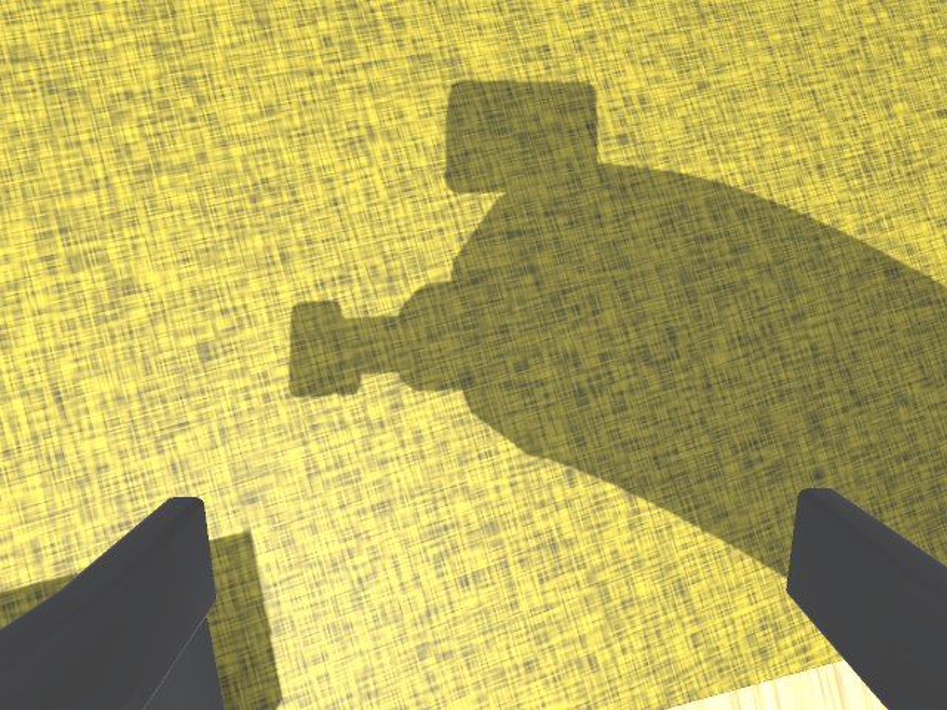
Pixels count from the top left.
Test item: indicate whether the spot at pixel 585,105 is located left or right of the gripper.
Right.

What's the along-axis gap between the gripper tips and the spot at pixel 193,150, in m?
0.137 meters.

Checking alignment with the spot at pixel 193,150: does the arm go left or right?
Left.

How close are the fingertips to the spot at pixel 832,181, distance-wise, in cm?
24.4 centimeters.

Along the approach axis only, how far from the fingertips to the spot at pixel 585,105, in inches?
6.6 inches.

